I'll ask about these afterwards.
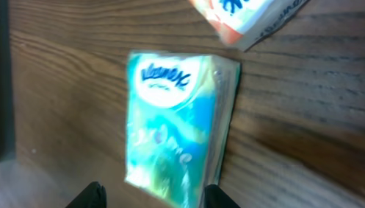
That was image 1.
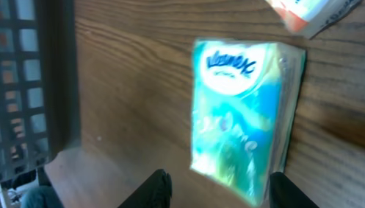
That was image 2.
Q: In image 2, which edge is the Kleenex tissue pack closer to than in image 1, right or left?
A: Right.
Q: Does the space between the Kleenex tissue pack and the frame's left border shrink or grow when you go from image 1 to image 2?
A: Grow.
